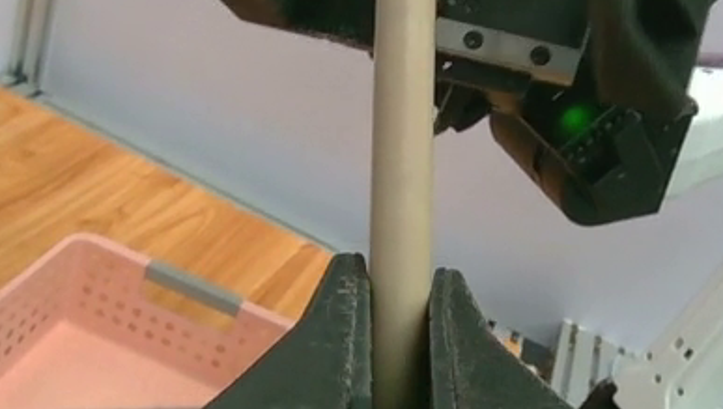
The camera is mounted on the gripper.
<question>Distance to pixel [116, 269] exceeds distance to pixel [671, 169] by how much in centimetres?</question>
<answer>29.6 cm</answer>
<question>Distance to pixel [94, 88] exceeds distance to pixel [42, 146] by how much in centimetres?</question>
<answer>14.5 cm</answer>
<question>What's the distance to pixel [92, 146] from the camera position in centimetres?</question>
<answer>90.7 cm</answer>
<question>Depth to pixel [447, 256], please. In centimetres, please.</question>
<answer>95.1 cm</answer>
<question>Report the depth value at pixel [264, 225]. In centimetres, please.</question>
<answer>89.3 cm</answer>
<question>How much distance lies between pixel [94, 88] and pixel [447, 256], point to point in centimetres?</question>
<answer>48.4 cm</answer>
